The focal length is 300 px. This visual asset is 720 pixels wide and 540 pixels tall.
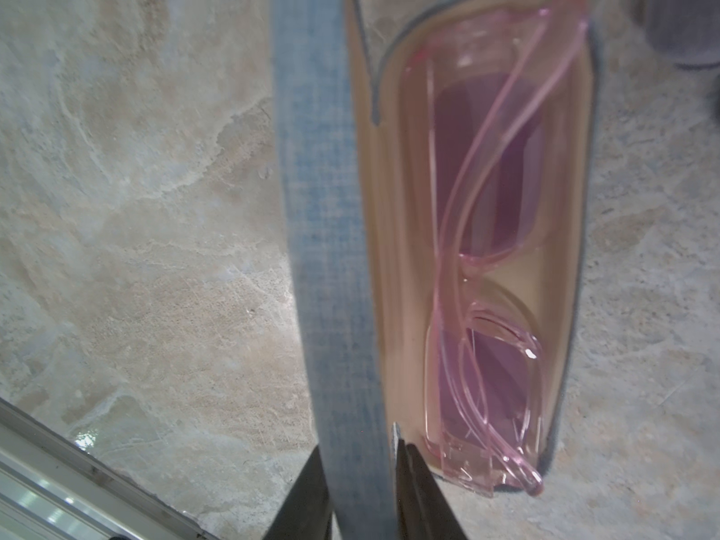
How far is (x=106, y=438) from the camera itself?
0.18m

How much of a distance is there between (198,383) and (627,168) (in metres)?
0.20

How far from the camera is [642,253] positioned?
0.356ft

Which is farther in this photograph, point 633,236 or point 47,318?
point 47,318

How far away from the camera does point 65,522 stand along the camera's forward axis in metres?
0.20

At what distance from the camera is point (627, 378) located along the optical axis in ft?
0.40

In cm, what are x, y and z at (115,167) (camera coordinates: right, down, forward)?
(-10.1, -4.0, 13.0)

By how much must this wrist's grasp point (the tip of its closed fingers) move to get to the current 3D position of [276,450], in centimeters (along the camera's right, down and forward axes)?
(-4.7, 3.7, 6.6)

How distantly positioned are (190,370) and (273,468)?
0.221 ft

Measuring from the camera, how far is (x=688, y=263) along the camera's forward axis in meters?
0.11

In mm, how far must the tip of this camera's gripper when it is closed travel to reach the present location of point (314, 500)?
39

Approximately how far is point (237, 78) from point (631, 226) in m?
0.15

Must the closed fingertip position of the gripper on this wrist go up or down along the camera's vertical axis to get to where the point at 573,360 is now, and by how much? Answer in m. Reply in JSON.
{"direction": "up", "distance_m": 0.018}

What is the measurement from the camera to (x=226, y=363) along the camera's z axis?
14.9cm

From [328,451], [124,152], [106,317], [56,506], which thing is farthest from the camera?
[56,506]

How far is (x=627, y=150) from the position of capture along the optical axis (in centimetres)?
10.1

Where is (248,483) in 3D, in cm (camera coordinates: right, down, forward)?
(-6.3, 11.3, 16.9)

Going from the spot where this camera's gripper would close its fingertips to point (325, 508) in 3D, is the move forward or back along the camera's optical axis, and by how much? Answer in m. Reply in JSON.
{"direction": "back", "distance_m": 0.035}

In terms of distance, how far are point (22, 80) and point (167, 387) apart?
13.6 centimetres

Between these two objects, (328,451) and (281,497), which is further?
(281,497)

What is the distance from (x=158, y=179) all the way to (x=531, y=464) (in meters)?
0.20

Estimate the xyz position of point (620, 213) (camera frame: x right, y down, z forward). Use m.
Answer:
(0.094, -0.019, 0.106)

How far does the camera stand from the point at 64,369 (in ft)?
0.55

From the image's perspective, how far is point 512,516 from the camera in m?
0.15

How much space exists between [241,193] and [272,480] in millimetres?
144

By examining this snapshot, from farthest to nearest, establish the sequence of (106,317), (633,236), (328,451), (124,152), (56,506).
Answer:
(56,506), (106,317), (124,152), (633,236), (328,451)

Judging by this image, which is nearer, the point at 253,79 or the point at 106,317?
the point at 253,79
